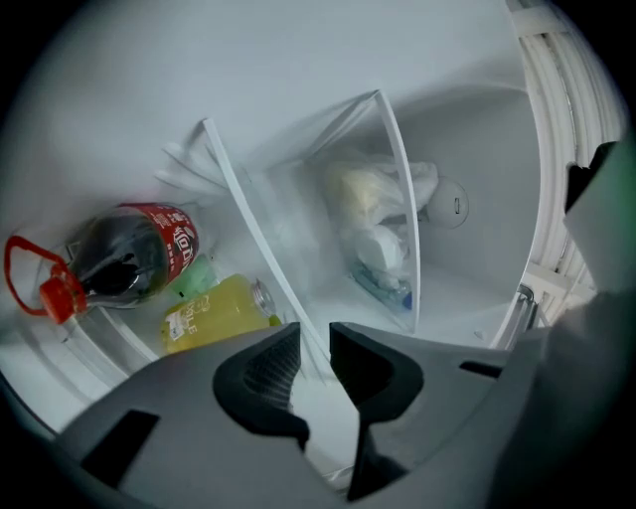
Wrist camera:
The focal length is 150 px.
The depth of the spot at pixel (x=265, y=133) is 14.2 centimeters.
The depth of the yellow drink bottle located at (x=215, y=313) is 15.0 centimeters.
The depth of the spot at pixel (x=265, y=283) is 41.6 centimeters.
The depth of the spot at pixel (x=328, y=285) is 48.8 centimeters.
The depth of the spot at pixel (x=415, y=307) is 22.8 centimeters.
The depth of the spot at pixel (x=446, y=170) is 23.1 centimeters.
